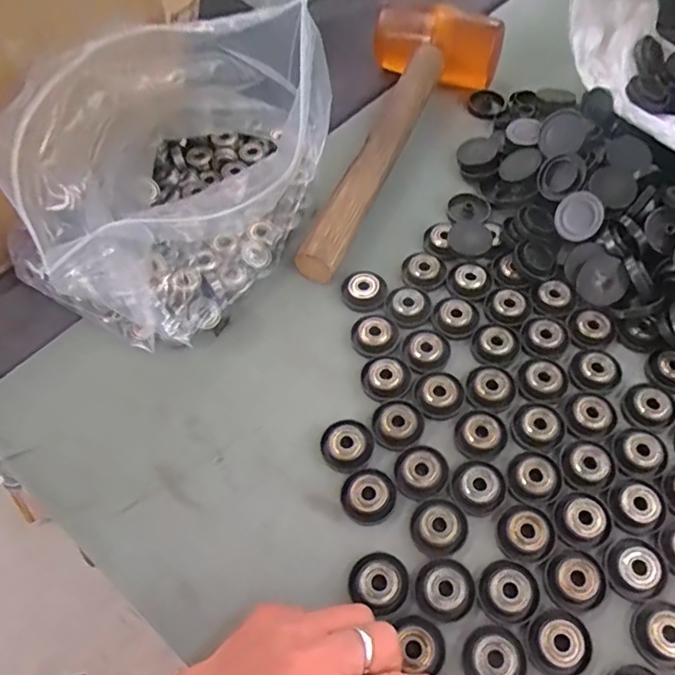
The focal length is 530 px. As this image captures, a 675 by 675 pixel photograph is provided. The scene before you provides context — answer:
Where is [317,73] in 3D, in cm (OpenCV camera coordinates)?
(-1.1, -16.7, 36.4)

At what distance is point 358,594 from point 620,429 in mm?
187

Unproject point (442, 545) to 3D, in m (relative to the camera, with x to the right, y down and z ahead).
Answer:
(0.059, 0.116, 0.280)

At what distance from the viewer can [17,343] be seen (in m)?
0.390

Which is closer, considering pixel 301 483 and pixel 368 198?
pixel 301 483

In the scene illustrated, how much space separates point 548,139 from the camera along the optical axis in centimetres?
41.2

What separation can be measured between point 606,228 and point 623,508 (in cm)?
19.4

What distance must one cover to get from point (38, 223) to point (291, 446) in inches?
7.58

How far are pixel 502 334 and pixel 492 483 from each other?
106 mm

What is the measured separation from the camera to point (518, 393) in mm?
333

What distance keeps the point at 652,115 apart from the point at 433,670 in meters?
0.416

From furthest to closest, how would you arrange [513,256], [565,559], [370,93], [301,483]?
[370,93] → [513,256] → [301,483] → [565,559]

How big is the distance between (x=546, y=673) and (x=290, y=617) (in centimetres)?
13.3

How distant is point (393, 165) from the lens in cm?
43.3

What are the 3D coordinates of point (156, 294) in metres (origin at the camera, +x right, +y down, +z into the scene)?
(-0.118, -0.027, 0.365)

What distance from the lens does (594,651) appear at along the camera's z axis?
24.8cm

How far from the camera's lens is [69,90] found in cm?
32.7

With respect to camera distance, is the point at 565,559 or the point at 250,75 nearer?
the point at 565,559

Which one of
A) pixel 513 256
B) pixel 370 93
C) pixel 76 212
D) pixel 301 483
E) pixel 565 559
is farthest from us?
pixel 370 93

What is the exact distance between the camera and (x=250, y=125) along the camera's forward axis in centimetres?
47.3

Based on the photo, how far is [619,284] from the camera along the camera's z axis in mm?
355

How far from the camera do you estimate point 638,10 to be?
45.9cm
